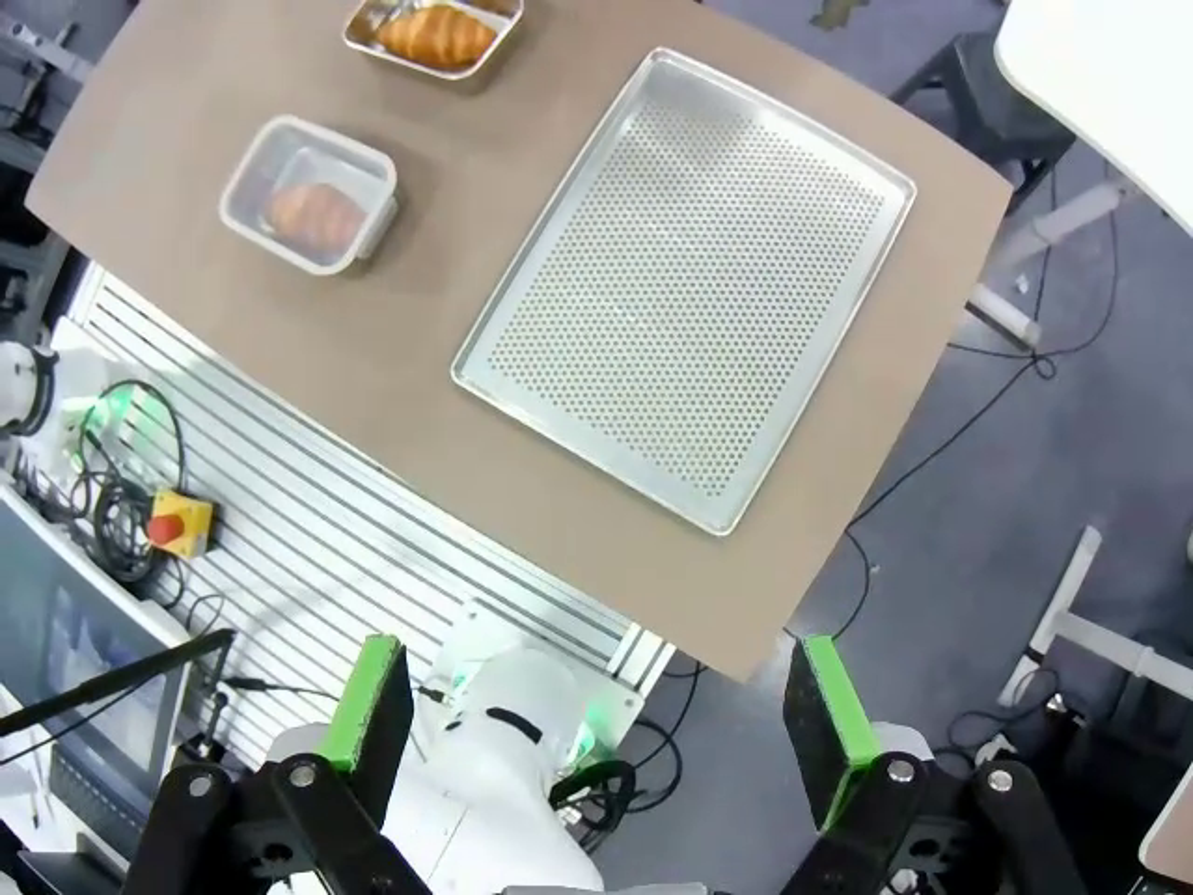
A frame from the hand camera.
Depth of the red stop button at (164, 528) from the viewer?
729 millimetres
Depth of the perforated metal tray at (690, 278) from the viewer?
624 millimetres
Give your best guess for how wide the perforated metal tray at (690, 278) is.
310 millimetres
